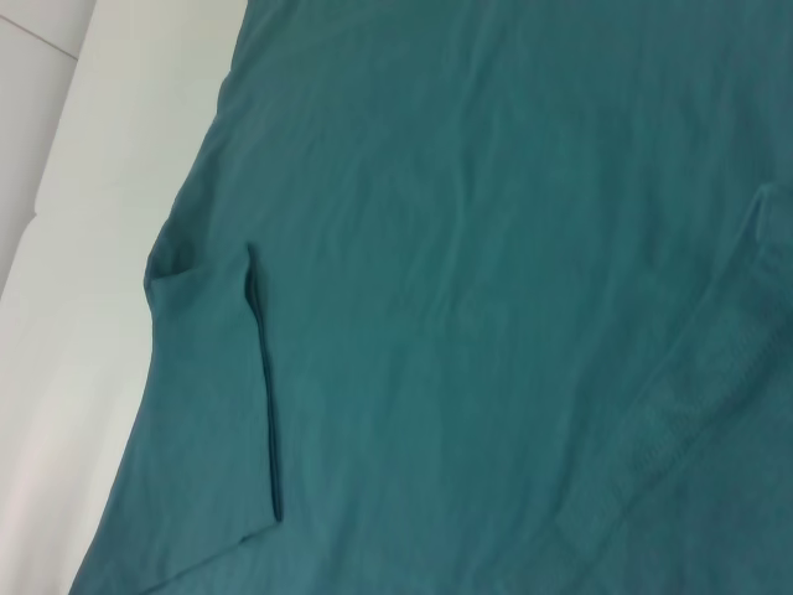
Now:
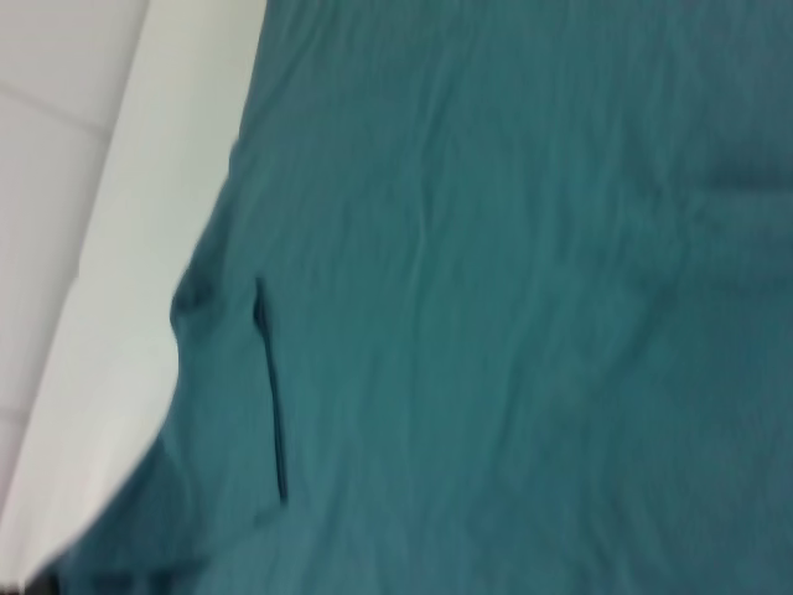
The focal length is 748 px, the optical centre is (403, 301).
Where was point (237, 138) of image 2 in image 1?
[228, 72]
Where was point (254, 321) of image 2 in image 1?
[245, 296]
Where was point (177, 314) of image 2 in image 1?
[153, 278]
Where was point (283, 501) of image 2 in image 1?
[277, 519]
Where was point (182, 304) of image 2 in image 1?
[159, 267]
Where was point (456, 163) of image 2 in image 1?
[510, 130]
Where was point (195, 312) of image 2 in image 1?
[173, 278]
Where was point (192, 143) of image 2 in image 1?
[173, 76]
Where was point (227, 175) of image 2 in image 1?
[215, 117]
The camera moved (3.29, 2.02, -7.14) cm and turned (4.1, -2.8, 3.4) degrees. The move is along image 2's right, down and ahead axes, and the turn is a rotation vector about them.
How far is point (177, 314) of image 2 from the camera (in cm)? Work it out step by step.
Match in image 1: (153, 278)
Lens distortion: small
With the camera's turn undone = (153, 278) rotated by (-4.1, 2.8, -3.4) degrees = (193, 345)
Parallax in y = 345 - 314 = 31 px
Pixels from centre = 345 - 301 = 44 px
Depth = (focal length · move down - pixels from centre · move ahead) / parallax = (748 · 2.02 - 44 · (-7.14)) / 31 = (1510.96 - (-314.16)) / 31 = 1825.12 / 31 = 58.9 cm
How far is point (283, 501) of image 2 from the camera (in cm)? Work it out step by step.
Match in image 1: (277, 519)
Lens distortion: small
With the camera's turn undone = (277, 519) rotated by (-4.1, 2.8, -3.4) degrees = (327, 583)
Parallax in y = 583 - 501 = 82 px
Pixels from centre = 583 - 301 = 282 px
Depth = (focal length · move down - pixels from centre · move ahead) / parallax = (748 · 2.02 - 282 · (-7.14)) / 82 = (1510.96 - (-2013.48)) / 82 = 3524.44 / 82 = 43.0 cm
